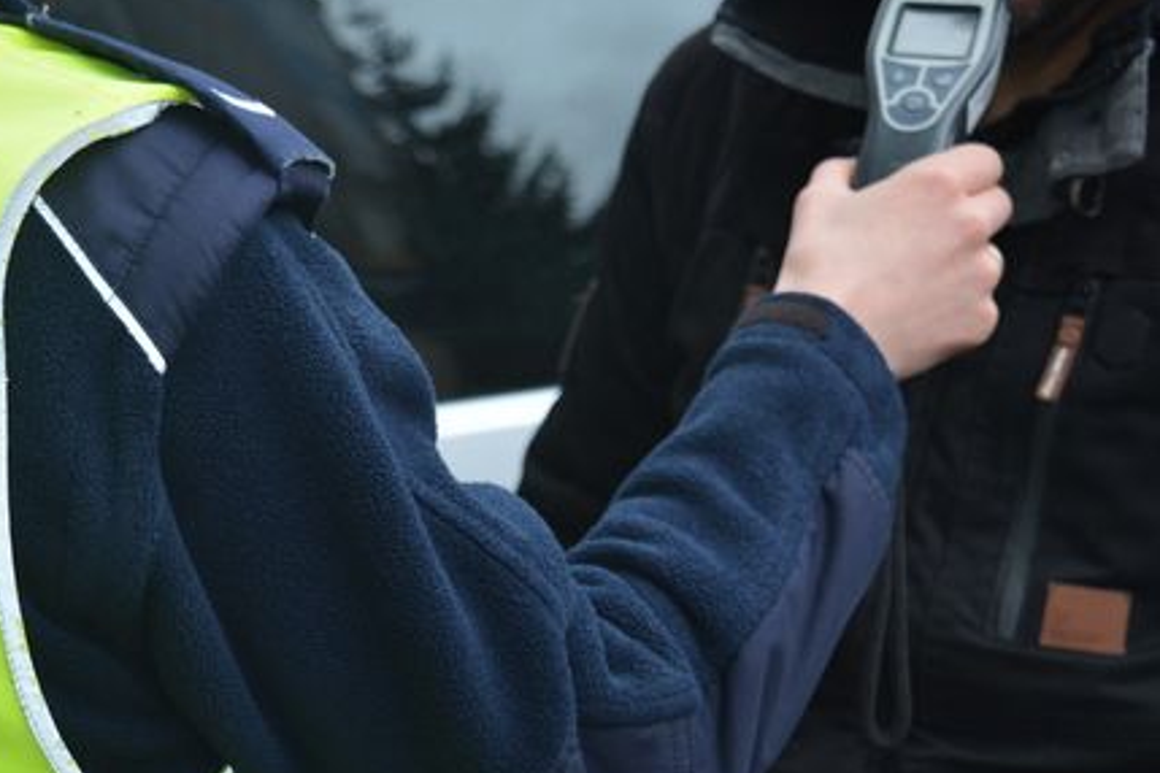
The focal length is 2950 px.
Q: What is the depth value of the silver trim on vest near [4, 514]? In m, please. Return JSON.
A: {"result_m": 1.20}
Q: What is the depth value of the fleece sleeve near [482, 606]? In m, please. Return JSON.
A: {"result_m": 1.25}
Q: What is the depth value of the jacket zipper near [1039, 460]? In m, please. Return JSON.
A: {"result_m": 1.63}
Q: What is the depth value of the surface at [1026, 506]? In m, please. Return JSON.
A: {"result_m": 1.63}
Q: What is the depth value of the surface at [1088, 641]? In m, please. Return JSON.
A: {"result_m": 1.63}
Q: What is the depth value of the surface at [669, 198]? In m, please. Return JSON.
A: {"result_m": 1.88}
